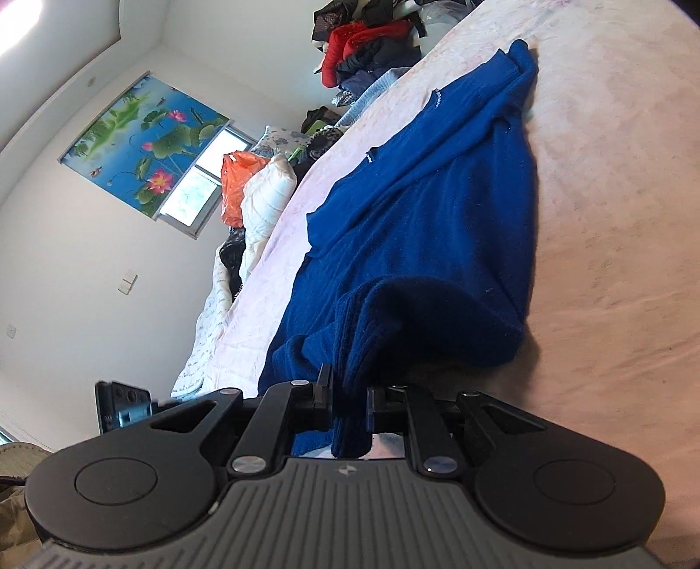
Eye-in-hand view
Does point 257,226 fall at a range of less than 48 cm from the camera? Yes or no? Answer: No
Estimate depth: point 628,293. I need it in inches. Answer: I'd say 4.2 in.
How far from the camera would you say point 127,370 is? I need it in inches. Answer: Point 127,370 sits about 77.9 in away.
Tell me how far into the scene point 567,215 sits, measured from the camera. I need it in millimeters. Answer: 157 mm, roughly.
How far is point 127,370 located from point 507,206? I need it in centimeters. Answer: I get 257.2 cm.
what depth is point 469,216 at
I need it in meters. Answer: About 0.214 m.
